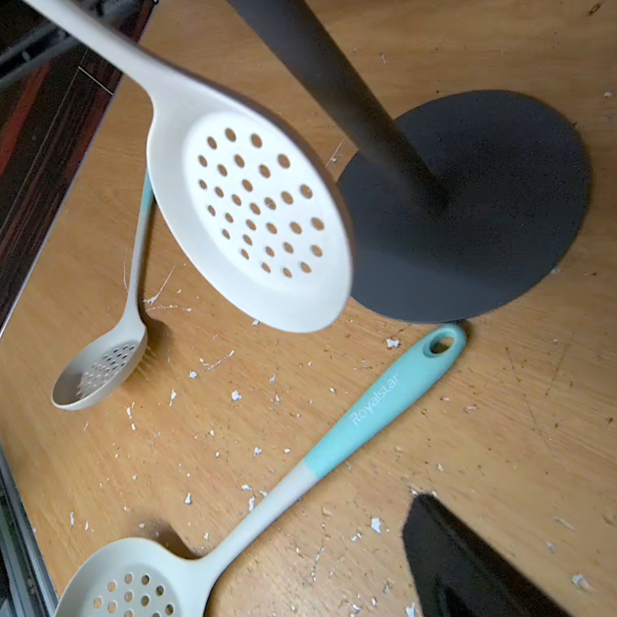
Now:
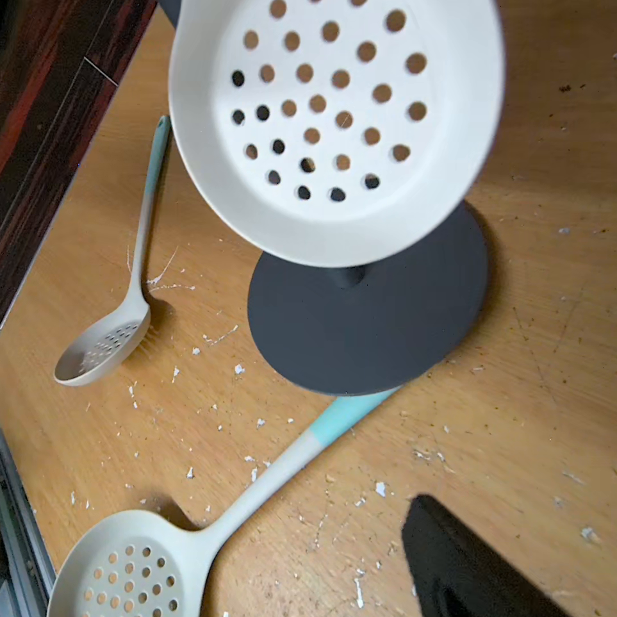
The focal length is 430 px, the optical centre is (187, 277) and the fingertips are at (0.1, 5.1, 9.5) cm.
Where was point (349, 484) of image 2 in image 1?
[345, 519]
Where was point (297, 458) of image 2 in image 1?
[293, 488]
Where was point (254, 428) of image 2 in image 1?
[251, 457]
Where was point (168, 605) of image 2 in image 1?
out of view
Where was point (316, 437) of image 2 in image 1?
[312, 468]
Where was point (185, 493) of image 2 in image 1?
[183, 520]
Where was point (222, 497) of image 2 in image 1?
[220, 525]
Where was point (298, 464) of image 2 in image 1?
[295, 494]
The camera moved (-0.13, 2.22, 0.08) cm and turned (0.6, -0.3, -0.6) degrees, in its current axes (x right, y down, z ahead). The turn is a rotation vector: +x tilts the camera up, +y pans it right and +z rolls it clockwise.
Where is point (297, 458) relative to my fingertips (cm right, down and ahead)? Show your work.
Same point in image 1: (293, 488)
Lens distortion: small
With the camera's turn undone = (293, 488) rotated by (-0.6, 0.3, 0.6) degrees = (294, 495)
Disparity in y = 495 - 458 = 37 px
Pixels from centre = 495 - 277 = 218 px
Depth = (focal length * move down - pixels from centre * move ahead) / disparity = (430 * 2.22 - 218 * 0.08) / 37 = (954.6 - 17.44) / 37 = 937.16 / 37 = 25.3 cm
Right of the camera ~ 6.5 cm
Down from the camera ~ 10.0 cm
From the fingertips = (right, down, depth) - fingertips = (6.5, 10.0, 25.3) - (0.1, 5.1, 9.5) = (6.4, 4.9, 15.8) cm
Between the fingers? no
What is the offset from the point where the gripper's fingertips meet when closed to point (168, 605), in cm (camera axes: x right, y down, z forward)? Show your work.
Same point in image 1: out of view, so can't triangulate
Depth ~ 27.7 cm
Right of the camera ~ -1.3 cm
Down from the camera ~ 19.8 cm
From the fingertips = (right, down, depth) - fingertips = (-1.3, 19.8, 27.7) - (0.1, 5.1, 9.5) = (-1.4, 14.7, 18.2) cm
Between the fingers? no
